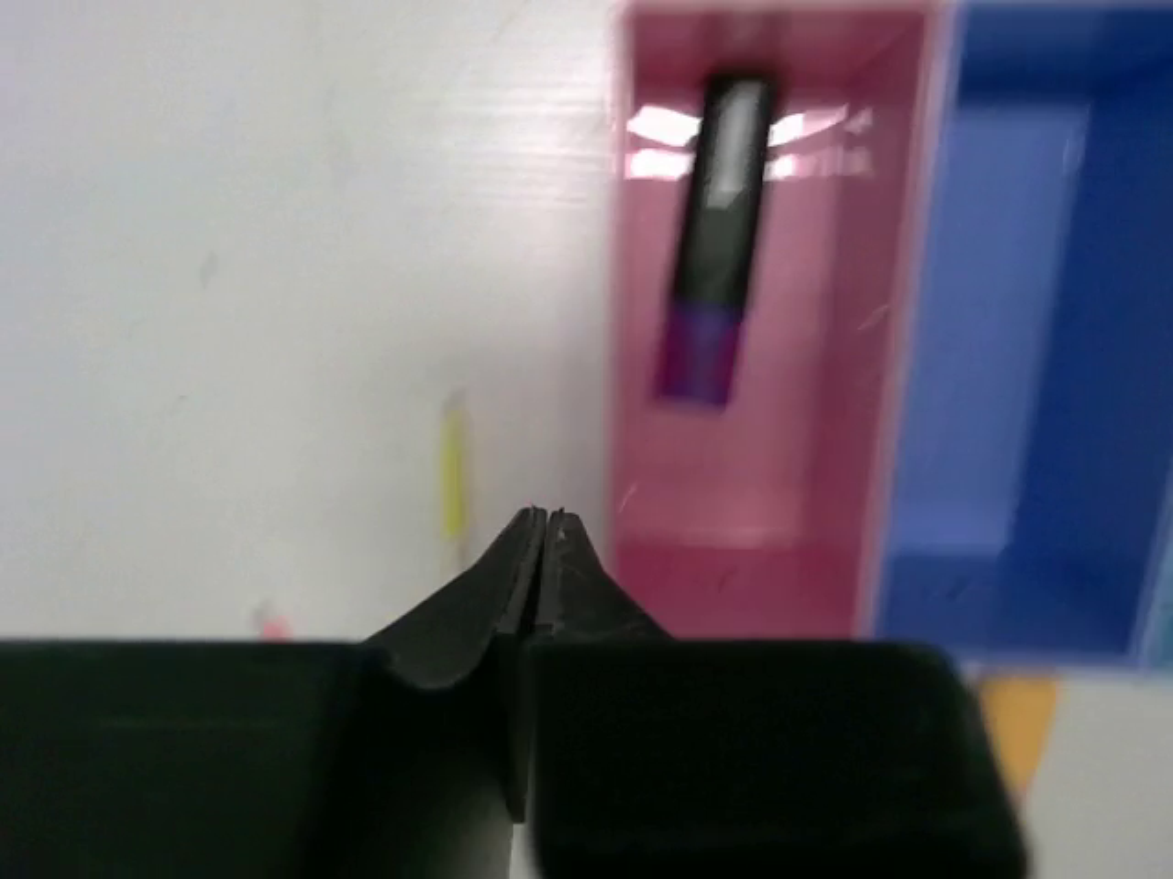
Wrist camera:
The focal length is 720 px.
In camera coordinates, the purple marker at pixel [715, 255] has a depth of 0.212 metres.
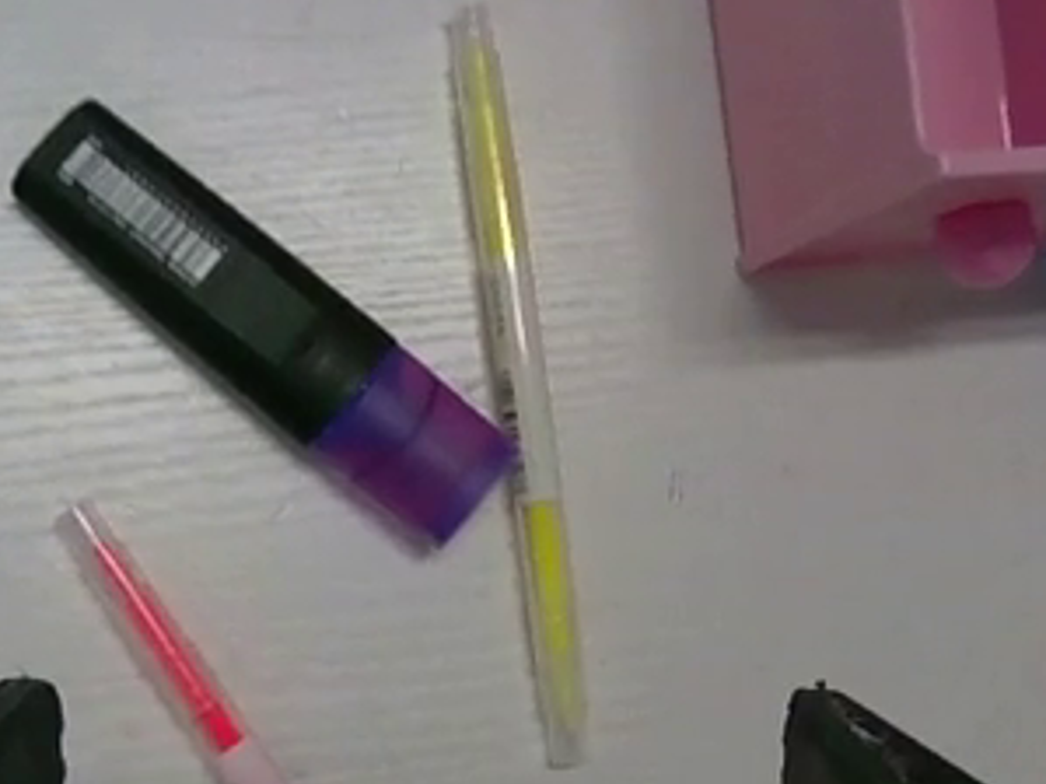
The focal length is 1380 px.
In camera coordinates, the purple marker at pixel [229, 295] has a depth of 0.251 metres.
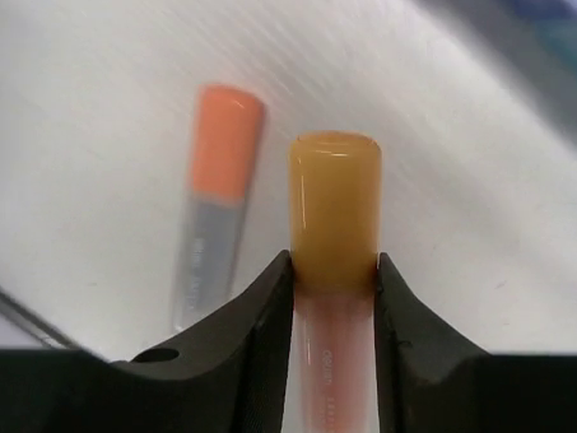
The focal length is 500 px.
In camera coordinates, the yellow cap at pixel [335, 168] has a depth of 0.129 metres.
